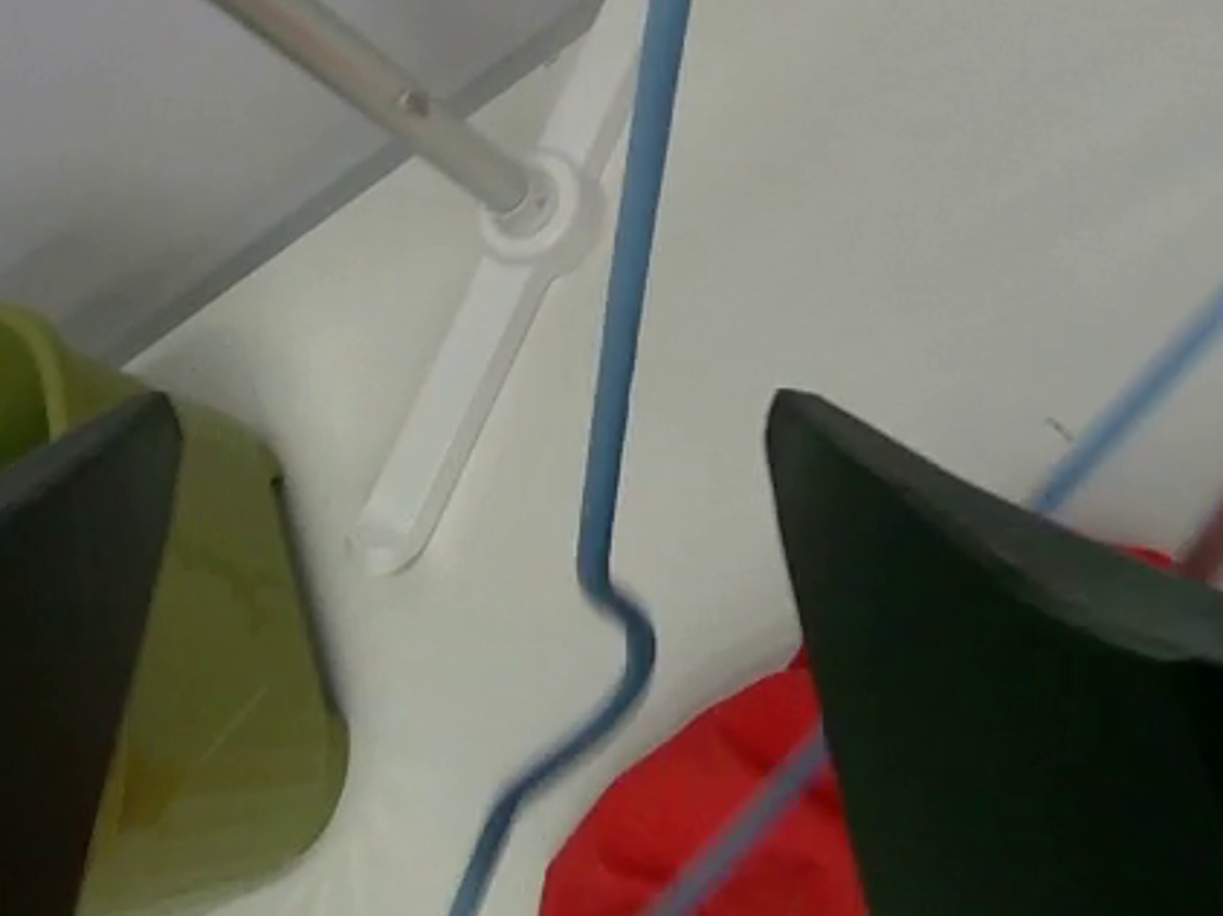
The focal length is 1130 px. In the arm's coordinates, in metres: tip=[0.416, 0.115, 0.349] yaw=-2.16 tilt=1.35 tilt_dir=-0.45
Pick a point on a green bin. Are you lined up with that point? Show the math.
Green bin: at (227, 769)
Where the gripper would land if lowered vertically: (985, 659)
Error right in the picture: about -0.276 m
Error up in the picture: about -0.034 m
Picture right, in the arm's axes = (cos(yaw), sin(yaw)) = (cos(-2.16), sin(-2.16)) = (-0.556, -0.831)
Picture up, in the arm's axes = (-sin(yaw), cos(yaw)) = (0.831, -0.556)
Move = error right * picture right + error up * picture up = -0.276 * (-0.556, -0.831) + (-0.034) * (0.831, -0.556) = (0.125, 0.248) m
Target = tip + move = (0.416, 0.115) + (0.125, 0.248) = (0.541, 0.363) m
Distance to move = sqrt(0.125^2 + 0.248^2) = 0.278 m
Lined up (within 0.02 m)? 0.278 >= 0.02, so no
